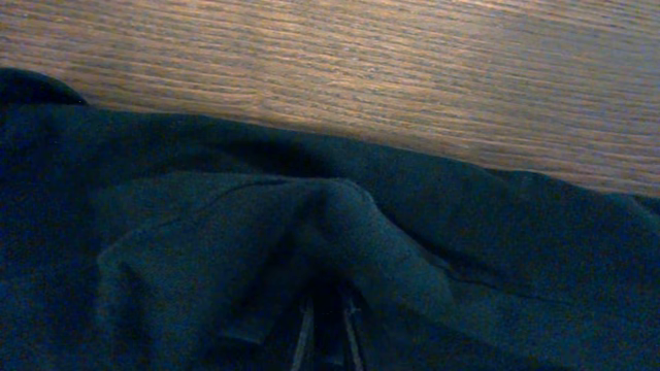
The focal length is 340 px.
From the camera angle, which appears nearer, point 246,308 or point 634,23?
point 246,308

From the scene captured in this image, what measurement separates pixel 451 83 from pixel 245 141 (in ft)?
0.235

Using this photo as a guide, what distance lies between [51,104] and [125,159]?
2.6 cm

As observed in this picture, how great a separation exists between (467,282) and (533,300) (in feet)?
0.076

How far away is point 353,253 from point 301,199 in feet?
0.074

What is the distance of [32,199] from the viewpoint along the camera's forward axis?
0.094 metres

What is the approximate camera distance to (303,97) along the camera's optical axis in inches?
4.24

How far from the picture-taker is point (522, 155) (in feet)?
0.377

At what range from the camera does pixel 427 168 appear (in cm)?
10.7

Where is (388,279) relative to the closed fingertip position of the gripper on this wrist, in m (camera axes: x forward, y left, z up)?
(0.008, -0.019, 0.005)

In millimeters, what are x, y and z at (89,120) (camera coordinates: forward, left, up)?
(95, 70, 19)

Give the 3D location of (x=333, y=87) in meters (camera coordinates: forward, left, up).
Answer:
(0.109, -0.001, 0.032)

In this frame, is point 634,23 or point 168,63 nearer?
point 168,63

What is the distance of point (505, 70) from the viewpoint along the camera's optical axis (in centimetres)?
11.7

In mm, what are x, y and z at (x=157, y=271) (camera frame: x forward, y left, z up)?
(94, 49, -24)

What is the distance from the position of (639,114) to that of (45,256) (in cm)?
20.2

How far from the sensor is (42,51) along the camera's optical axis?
0.327 ft

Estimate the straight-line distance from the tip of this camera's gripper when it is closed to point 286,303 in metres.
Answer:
0.013

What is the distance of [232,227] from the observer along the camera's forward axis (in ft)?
0.318

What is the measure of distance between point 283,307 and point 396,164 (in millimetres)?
56

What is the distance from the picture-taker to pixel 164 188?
0.324 feet

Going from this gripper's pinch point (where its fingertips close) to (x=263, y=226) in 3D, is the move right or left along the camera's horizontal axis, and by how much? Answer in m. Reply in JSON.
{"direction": "left", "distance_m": 0.019}

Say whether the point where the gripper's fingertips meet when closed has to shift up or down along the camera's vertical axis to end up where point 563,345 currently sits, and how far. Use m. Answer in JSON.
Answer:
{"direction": "down", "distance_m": 0.018}

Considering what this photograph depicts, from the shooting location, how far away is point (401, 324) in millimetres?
104

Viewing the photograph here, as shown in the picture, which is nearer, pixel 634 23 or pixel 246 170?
pixel 246 170
